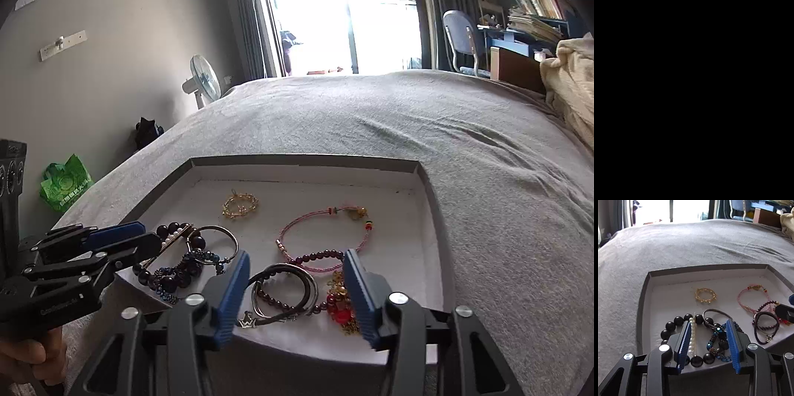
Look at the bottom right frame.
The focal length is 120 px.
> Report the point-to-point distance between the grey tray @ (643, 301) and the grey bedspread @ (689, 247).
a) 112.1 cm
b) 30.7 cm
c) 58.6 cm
b
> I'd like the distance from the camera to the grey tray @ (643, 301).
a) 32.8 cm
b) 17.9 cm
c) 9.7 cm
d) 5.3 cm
b
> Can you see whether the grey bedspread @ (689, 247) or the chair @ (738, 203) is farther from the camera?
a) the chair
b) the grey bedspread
a
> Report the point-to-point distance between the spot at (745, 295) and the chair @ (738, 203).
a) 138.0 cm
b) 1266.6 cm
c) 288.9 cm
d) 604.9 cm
a
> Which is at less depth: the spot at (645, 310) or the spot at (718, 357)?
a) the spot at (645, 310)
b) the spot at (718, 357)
b
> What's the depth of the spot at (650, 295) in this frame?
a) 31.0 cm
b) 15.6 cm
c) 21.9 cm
c
